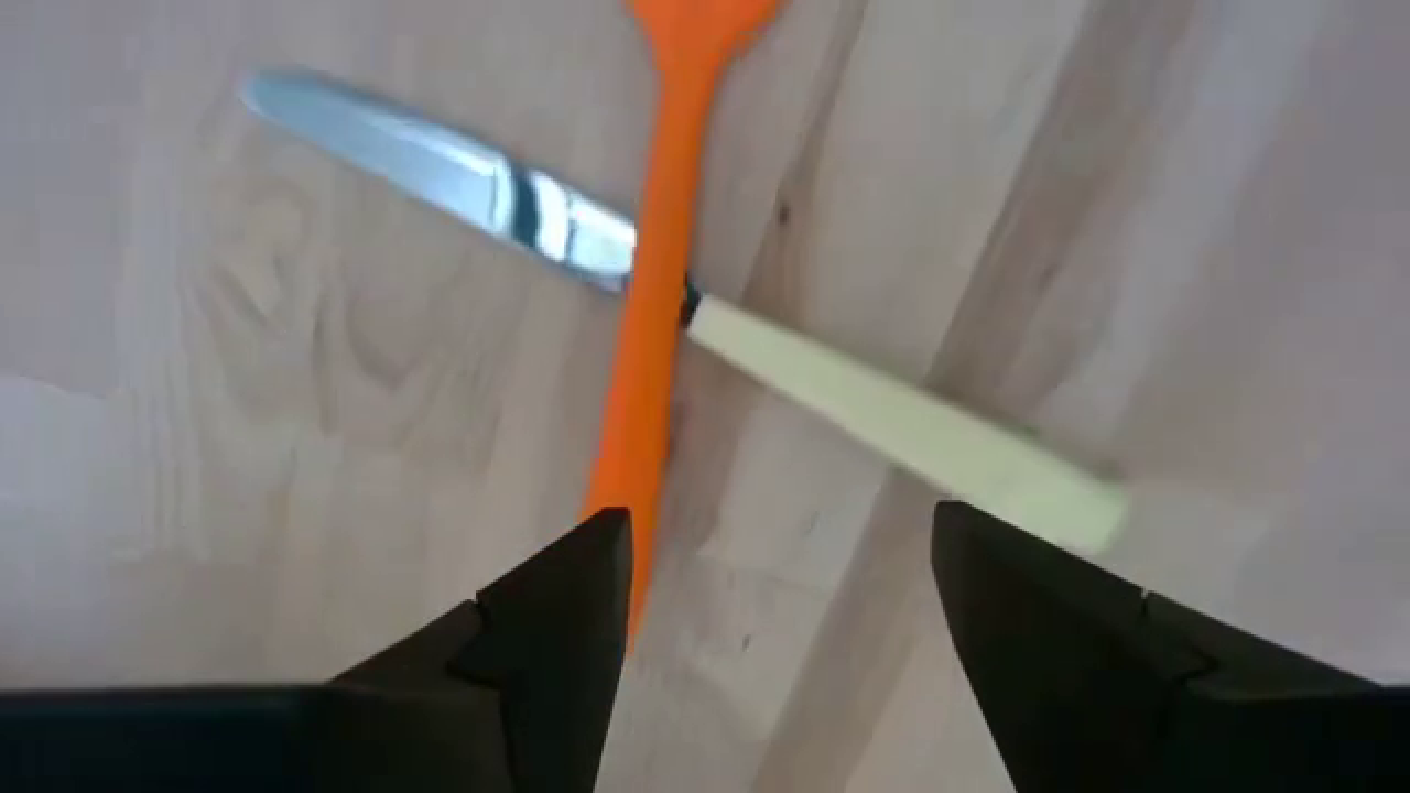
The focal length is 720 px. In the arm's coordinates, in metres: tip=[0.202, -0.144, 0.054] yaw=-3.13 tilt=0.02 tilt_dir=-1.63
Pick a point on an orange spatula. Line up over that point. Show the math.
Orange spatula: at (655, 289)
Going straight down, the gripper lands at: (753, 393)
Error right in the image ≈ -0.023 m
Error up in the image ≈ 0.026 m
Image right, in the arm's axes = (cos(yaw), sin(yaw)) = (cos(-3.13), sin(-3.13)) = (-1.000, -0.012)
Image up, in the arm's axes = (-sin(yaw), cos(yaw)) = (0.012, -1.000)
Move = error right · image right + error up · image up = -0.023 · (-1.000, -0.012) + 0.026 · (0.012, -1.000) = (0.023, -0.026) m
New position = tip + move = (0.202, -0.144) + (0.023, -0.026) = (0.225, -0.170) m
Length of the move = √(0.023² + (-0.026)²) = 0.035 m
Lined up before the move (within 0.02 m)? 0.035 ≥ 0.02, so no
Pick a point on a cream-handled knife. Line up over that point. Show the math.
Cream-handled knife: at (728, 355)
Going straight down, the gripper lands at: (753, 393)
Error right in the image ≈ -0.006 m
Error up in the image ≈ 0.010 m
Image right, in the arm's axes = (cos(yaw), sin(yaw)) = (cos(-3.13), sin(-3.13)) = (-1.000, -0.012)
Image up, in the arm's axes = (-sin(yaw), cos(yaw)) = (0.012, -1.000)
Move = error right · image right + error up · image up = -0.006 · (-1.000, -0.012) + 0.010 · (0.012, -1.000) = (0.006, -0.010) m
New position = tip + move = (0.202, -0.144) + (0.006, -0.010) = (0.208, -0.154) m
Length of the move = √(0.006² + (-0.010)²) = 0.012 m
Lined up before the move (within 0.02 m)? 0.012 < 0.02, so yes
